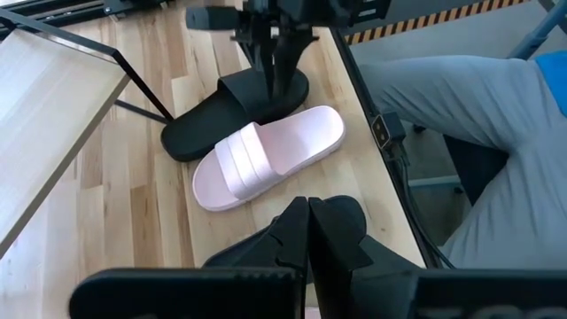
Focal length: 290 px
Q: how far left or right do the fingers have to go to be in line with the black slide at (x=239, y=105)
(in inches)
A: For the black slide at (x=239, y=105): 3.4 in to the left.
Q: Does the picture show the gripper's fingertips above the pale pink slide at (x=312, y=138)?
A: No.
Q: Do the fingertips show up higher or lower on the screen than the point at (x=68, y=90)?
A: The fingertips are lower in the 2D image.
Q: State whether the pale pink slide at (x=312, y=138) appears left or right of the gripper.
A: Right, judging by the image.
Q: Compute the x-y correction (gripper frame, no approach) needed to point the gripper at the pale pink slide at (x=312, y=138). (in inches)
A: In the gripper frame, pointing the fingers straight at the pale pink slide at (x=312, y=138) calls for a shift of 1.2 in to the right and 2.5 in down.
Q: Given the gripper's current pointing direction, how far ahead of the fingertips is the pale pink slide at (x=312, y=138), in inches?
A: It's 13.2 in.
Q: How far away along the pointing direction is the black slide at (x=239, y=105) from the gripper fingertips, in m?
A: It's 0.379 m.
